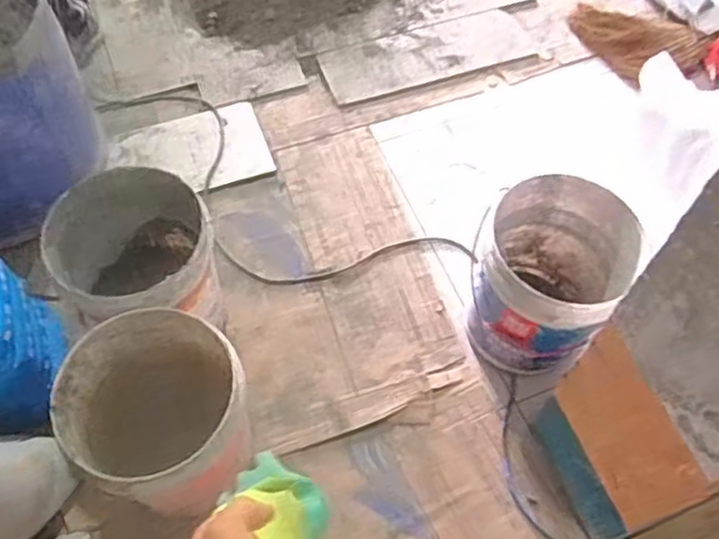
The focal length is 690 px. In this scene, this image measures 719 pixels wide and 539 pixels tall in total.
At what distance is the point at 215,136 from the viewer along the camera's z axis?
5.786 ft

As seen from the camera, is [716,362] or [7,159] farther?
[7,159]

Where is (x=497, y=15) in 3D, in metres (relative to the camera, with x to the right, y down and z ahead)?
(0.392, -0.724, 1.956)

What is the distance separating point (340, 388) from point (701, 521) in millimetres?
746

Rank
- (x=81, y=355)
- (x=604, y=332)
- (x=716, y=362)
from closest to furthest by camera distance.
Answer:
(x=716, y=362)
(x=604, y=332)
(x=81, y=355)

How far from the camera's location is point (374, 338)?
1521 mm

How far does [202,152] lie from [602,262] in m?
0.997

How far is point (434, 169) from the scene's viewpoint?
5.808ft

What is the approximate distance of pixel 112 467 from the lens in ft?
4.002

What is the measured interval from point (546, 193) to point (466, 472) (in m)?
0.575

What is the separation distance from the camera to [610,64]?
6.111 ft

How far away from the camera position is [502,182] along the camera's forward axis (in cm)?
170.3

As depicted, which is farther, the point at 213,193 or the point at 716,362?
the point at 213,193

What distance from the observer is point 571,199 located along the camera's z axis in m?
1.357

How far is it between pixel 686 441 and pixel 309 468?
0.735 metres

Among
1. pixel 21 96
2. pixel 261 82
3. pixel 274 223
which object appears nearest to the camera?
pixel 21 96

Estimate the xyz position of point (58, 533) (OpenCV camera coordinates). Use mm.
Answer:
(-563, 494, 1283)

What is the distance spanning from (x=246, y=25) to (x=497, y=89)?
719 millimetres

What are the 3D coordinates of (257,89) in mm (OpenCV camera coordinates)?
(-273, -481, 1836)

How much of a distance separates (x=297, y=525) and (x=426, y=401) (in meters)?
0.929

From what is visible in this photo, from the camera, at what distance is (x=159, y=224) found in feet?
4.834

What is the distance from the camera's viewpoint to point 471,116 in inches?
72.74

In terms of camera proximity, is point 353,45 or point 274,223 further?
point 353,45
